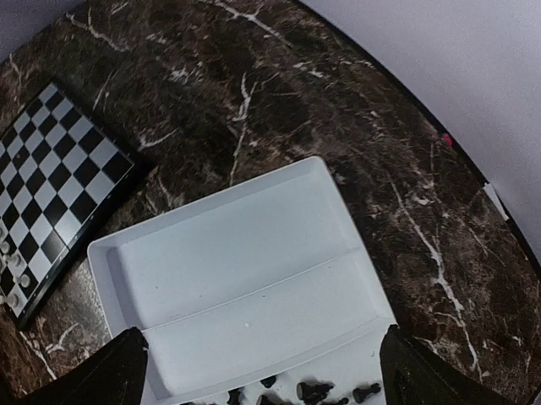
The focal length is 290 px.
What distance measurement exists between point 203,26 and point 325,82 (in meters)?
0.222

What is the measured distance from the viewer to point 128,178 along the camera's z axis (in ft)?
1.008

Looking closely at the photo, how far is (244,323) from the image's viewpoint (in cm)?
27.6

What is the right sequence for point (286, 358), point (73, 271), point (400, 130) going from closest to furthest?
point (286, 358) < point (73, 271) < point (400, 130)

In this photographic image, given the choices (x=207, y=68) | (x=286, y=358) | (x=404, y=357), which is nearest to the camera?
(x=404, y=357)

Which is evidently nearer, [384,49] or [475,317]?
[475,317]

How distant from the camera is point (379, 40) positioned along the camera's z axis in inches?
14.58

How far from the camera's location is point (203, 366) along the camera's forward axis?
0.262 m

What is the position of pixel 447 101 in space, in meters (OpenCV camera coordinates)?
(0.262, -0.144, 0.336)

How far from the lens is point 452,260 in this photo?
0.963 feet

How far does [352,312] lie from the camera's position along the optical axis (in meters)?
0.278

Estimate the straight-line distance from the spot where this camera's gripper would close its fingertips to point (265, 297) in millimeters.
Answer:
195

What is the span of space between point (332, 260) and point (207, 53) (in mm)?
332

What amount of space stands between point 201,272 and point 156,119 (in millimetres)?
204

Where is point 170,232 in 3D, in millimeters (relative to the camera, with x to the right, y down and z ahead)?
(-101, 32, 305)

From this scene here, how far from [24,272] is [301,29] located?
527 mm

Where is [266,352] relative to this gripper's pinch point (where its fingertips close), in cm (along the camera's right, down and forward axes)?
(0.4, 9.9, 17.3)

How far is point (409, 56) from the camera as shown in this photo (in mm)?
344

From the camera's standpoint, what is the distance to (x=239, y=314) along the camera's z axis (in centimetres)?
27.9

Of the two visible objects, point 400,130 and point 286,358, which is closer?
point 286,358

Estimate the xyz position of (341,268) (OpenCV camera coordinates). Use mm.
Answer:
(83, 69, 292)

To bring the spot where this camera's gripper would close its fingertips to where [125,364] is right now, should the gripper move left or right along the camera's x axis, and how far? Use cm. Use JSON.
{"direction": "left", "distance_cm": 4.6}

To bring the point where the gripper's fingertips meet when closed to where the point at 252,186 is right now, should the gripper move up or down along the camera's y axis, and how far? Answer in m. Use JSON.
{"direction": "up", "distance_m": 0.070}

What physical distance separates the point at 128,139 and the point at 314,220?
252 millimetres

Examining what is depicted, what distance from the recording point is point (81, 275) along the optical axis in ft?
0.951

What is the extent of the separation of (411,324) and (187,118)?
0.364 meters

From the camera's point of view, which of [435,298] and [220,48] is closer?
[435,298]
